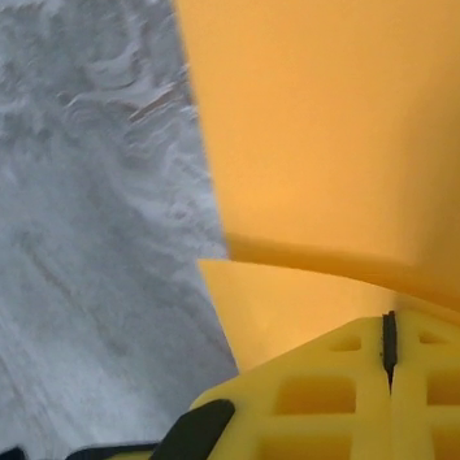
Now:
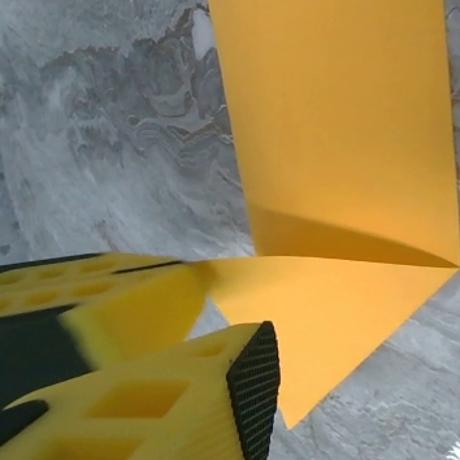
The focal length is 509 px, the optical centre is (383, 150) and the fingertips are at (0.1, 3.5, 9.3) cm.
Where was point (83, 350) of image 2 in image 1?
out of view
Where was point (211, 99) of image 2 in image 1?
[170, 57]
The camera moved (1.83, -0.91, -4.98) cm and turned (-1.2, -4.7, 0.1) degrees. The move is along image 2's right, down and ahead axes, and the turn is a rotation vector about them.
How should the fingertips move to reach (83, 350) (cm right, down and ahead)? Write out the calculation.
Match in image 1: out of view, so can't triangulate
Depth by eye ~ 12.7 cm
Right of the camera ~ -7.6 cm
Down from the camera ~ 5.1 cm
Offset = (right, down, depth) - fingertips = (-7.6, 5.1, 12.7) - (0.1, 3.5, 9.3) = (-7.7, 1.6, 3.4) cm
Between the fingers? no
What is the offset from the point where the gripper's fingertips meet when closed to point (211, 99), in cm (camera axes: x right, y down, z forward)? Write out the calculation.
Match in image 1: (170, 57)
Lens distortion: small
Corrected for the turn = (170, 57) rotated by (1.2, 4.7, -0.1) degrees = (217, 49)
Shift in y = 49 - 99 = -50 px
Pixels from centre = 49 - 150 = -101 px
Depth = (focal length * move down - pixels from centre * move ahead) / shift = (509 * (-0.91) - (-101) * (-4.98)) / (-50) = (-463.19 - 502.98) / (-50) = -966.17 / (-50) = 19.3 cm
Right of the camera = (x - centre x) * depth / focal length = (211 - 383) * 19.3 / 509 = -6.5 cm
Down from the camera = (y - centre y) * depth / focal length = (99 - 150) * 19.3 / 509 = -1.9 cm
Offset = (right, down, depth) - fingertips = (-6.5, -1.9, 19.3) - (0.1, 3.5, 9.3) = (-6.6, -5.4, 10.0) cm
Between the fingers? no
